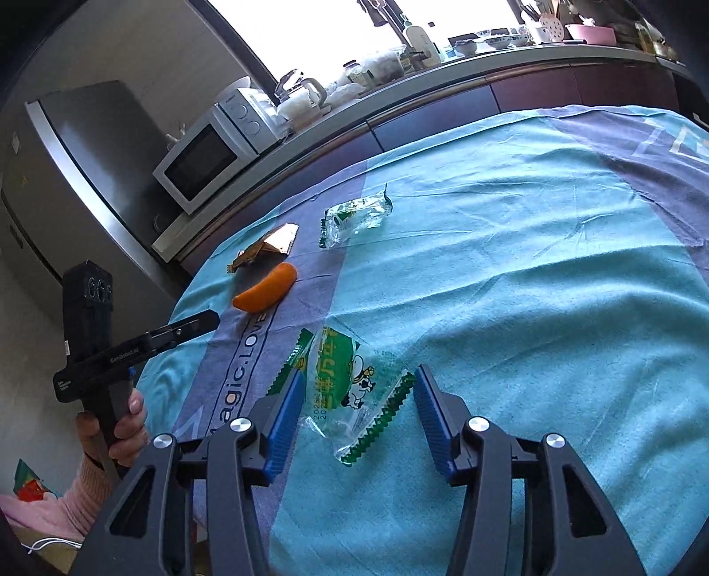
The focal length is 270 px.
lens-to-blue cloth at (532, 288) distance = 11.8 centimeters.
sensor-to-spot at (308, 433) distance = 13.9 centimeters.
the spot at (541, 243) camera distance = 13.3 centimeters.
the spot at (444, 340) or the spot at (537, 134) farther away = The spot at (537, 134).
